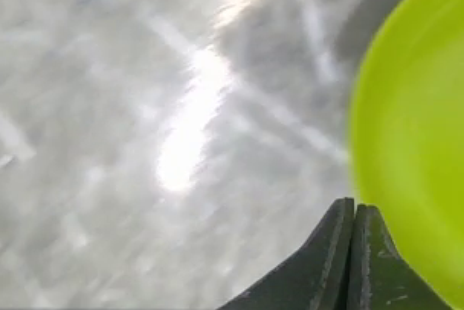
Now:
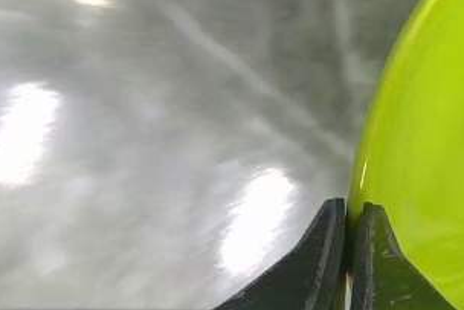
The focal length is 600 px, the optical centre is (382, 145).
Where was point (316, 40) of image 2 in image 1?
[289, 44]
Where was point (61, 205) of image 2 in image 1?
[81, 193]
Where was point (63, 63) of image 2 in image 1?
[72, 74]
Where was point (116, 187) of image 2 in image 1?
[124, 178]
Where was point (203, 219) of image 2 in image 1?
[200, 208]
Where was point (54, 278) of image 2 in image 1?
[80, 256]
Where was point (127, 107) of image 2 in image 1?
[127, 110]
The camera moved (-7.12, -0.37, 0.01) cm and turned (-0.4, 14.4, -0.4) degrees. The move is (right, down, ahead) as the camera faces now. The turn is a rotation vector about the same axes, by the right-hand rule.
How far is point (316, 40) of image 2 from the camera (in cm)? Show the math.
Same point in image 1: (289, 44)
Lens distortion: small
With the camera's turn undone = (289, 44) rotated by (0.4, -14.4, 0.4) degrees = (125, 31)
Disparity in x = 125 - 316 = -191 px
Pixels from centre = 125 - 382 = -257 px
Depth = (focal length × move right - pixels from centre × move ahead) / disparity = (600 × (-7.12) - (-257) × 0.01) / (-191) = (-4272 - (-2.57)) / (-191) = -4269.43 / (-191) = 22.4 cm
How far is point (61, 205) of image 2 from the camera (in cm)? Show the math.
Same point in image 1: (81, 193)
Lens distortion: small
With the camera's turn undone = (81, 193) rotated by (0.4, -14.4, 0.4) degrees = (-140, 194)
Disparity in x = -140 - 61 = -201 px
Pixels from centre = -140 - 382 = -522 px
Depth = (focal length × move right - pixels from centre × move ahead) / disparity = (600 × (-7.12) - (-522) × 0.01) / (-201) = (-4272 - (-5.22)) / (-201) = -4266.78 / (-201) = 21.2 cm
